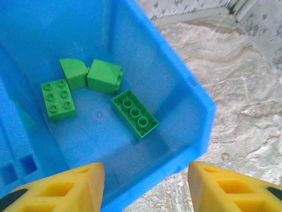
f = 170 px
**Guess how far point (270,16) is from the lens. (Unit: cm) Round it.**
42cm

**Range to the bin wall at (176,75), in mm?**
167mm

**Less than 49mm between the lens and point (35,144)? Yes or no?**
no

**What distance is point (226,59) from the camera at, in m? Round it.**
0.35m

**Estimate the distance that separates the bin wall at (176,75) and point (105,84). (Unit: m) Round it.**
0.10m

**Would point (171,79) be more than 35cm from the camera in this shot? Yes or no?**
no

